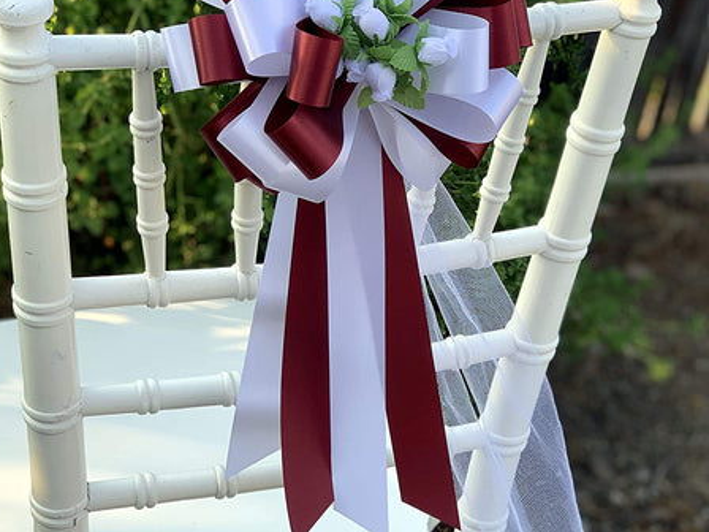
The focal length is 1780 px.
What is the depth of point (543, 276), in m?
1.181
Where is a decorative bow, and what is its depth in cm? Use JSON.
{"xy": [344, 171], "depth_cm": 103.3}
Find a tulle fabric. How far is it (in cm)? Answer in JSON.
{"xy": [459, 292], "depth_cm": 115.9}
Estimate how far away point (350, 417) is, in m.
1.106
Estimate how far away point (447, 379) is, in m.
1.206
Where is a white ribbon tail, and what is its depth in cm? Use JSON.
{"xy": [358, 336], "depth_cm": 108.5}
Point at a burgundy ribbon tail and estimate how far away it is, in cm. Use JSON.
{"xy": [412, 368], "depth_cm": 110.7}
